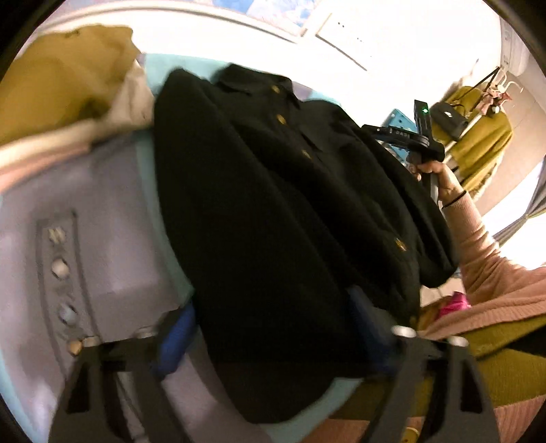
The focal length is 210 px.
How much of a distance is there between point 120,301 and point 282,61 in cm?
53.6

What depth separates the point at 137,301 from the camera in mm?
98

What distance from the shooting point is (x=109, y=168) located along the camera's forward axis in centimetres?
13.1

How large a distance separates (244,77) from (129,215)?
1.005 ft

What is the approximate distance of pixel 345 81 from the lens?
1.704 ft

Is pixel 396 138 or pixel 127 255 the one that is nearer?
pixel 127 255

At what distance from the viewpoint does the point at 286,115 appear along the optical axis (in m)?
0.30

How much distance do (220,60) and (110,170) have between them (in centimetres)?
35.8

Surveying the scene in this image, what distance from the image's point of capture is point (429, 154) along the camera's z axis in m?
0.32

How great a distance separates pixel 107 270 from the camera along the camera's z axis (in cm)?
9.7

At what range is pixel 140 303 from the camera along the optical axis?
0.323 ft

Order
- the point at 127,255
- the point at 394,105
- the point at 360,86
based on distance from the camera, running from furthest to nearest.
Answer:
the point at 394,105 → the point at 360,86 → the point at 127,255

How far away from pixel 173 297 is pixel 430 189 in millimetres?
431

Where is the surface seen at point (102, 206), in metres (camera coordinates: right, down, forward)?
(-0.121, -0.013, 0.115)

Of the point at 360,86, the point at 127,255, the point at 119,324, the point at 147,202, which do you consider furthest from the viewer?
the point at 360,86

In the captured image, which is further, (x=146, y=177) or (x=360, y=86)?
(x=360, y=86)

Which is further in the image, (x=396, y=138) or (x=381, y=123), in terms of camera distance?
(x=381, y=123)

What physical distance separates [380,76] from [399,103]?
0.821 ft

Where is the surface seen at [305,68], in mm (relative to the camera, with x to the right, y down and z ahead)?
(83, -398, 439)

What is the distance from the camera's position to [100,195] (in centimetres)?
11.7

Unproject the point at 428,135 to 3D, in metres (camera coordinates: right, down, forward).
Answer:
(0.299, -0.174, 0.303)

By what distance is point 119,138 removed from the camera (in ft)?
0.50
